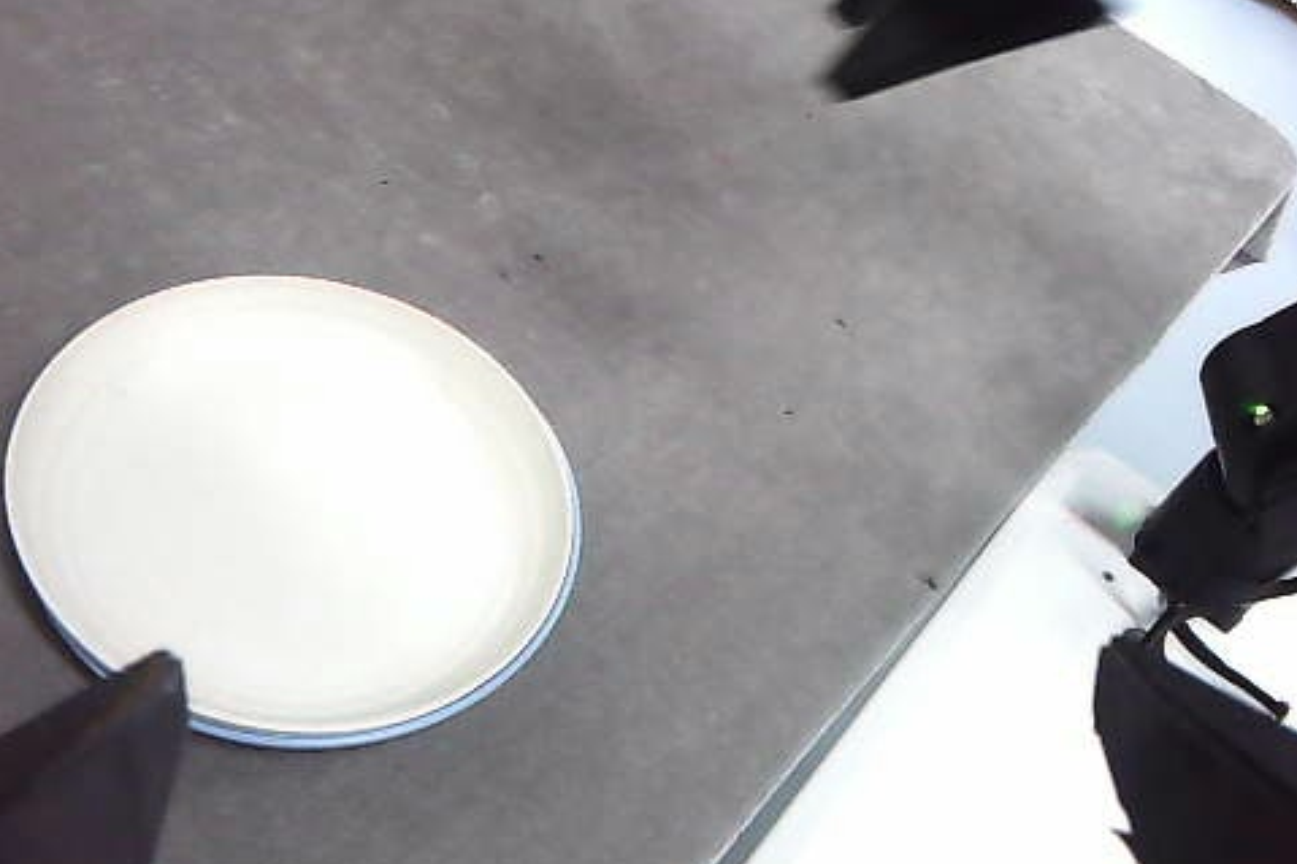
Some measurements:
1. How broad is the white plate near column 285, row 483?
The width across the white plate near column 285, row 483 works out to 20.9 centimetres.
